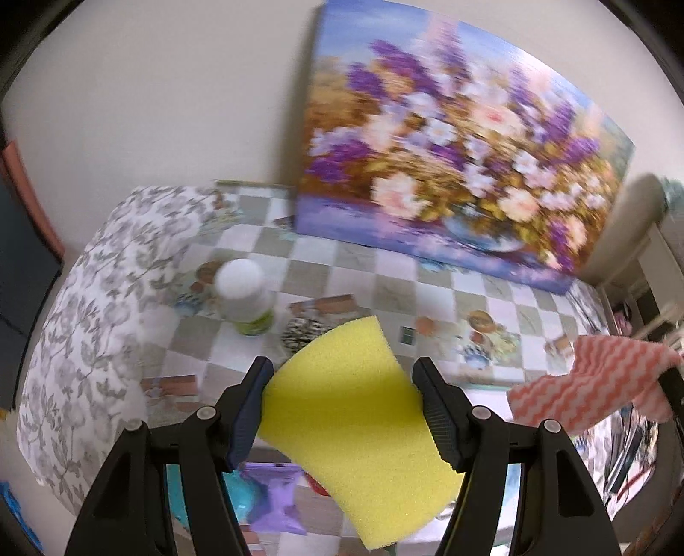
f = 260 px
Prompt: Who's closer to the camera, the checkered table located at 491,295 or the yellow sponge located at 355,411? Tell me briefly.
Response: the yellow sponge

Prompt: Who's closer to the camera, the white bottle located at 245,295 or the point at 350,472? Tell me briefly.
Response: the point at 350,472

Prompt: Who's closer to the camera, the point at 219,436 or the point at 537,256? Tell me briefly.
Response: the point at 219,436

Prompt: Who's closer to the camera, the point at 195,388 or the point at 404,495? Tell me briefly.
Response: the point at 404,495

